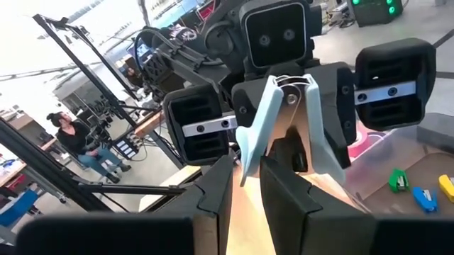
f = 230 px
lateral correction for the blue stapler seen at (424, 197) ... 28.5 centimeters to the right
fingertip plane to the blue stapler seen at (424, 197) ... 18.7 centimeters
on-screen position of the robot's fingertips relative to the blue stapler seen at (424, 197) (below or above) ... above
